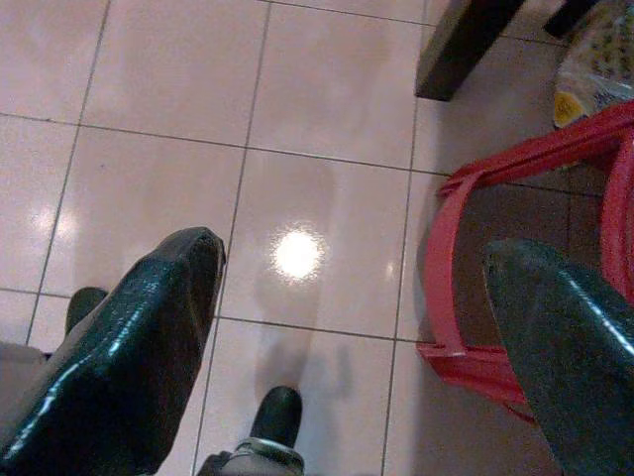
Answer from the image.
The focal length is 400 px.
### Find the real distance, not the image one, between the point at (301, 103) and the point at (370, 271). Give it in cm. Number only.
31.9

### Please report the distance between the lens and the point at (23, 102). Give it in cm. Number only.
69.3

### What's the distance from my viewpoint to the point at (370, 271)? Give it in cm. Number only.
67.3

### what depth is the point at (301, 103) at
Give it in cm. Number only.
71.7

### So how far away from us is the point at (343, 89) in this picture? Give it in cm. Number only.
72.5

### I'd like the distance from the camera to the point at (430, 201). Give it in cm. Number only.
69.7

